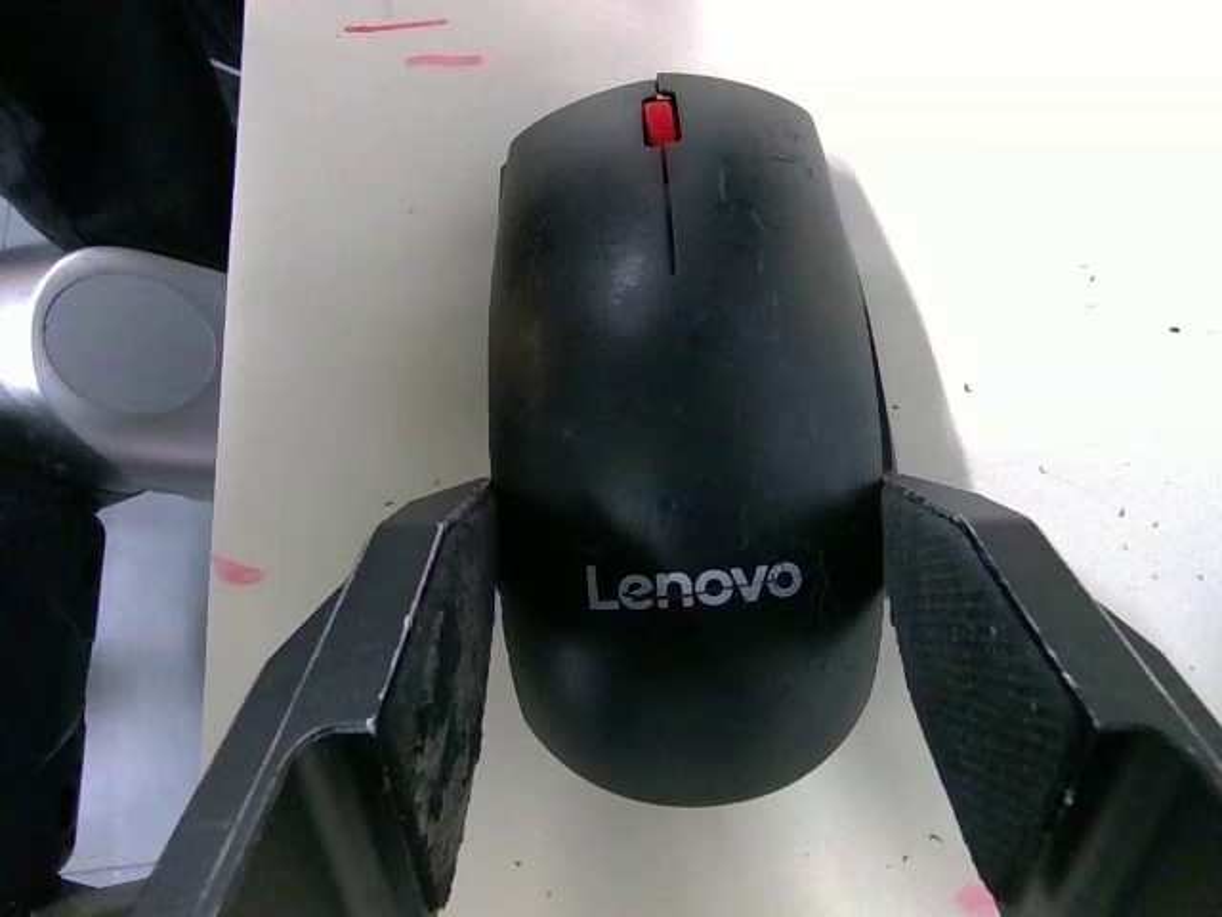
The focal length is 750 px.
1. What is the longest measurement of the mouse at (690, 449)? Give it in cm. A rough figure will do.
10 centimeters
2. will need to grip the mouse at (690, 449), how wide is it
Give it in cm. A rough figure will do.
6 centimeters
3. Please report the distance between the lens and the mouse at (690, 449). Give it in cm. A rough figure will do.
9 centimeters
